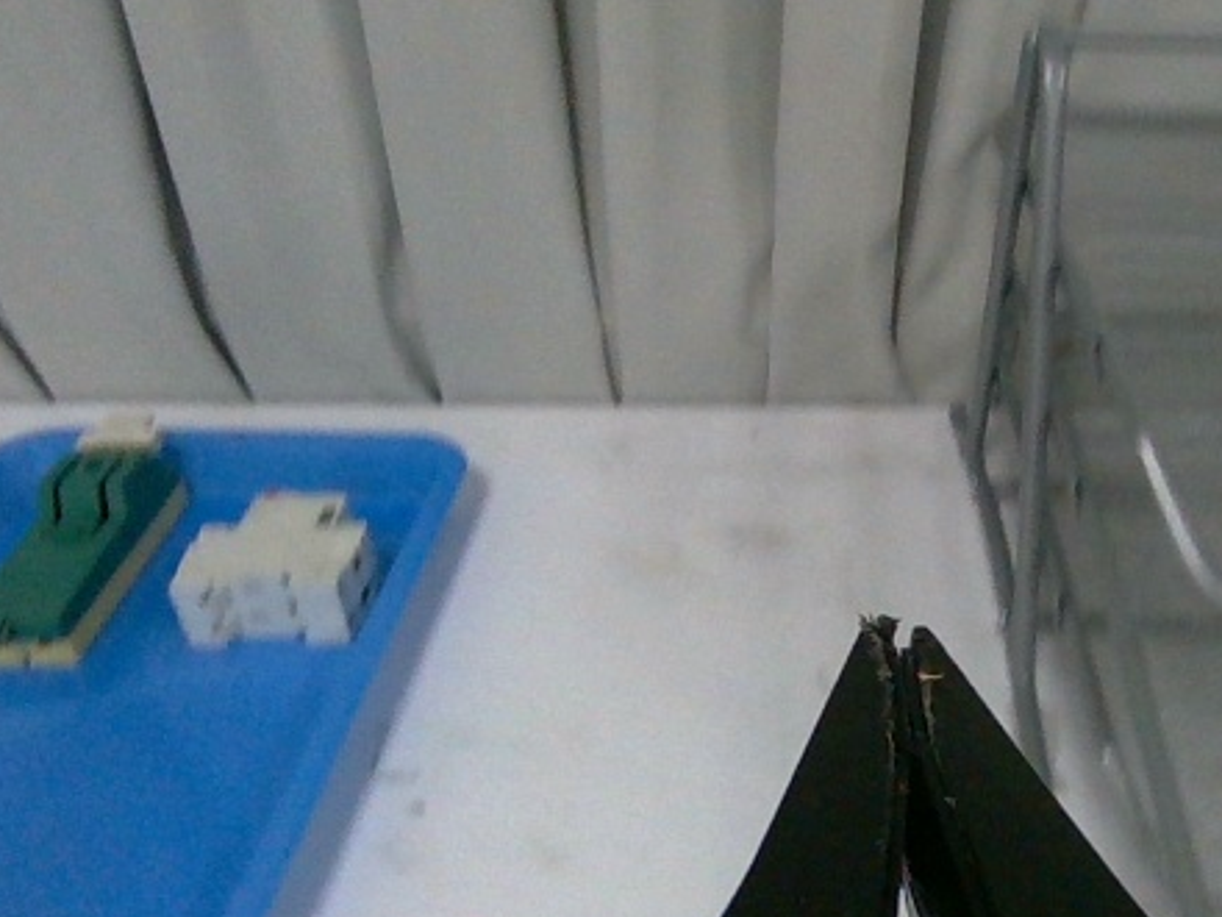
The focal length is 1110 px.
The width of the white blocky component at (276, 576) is 8.4 cm.
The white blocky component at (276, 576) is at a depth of 49.3 cm.
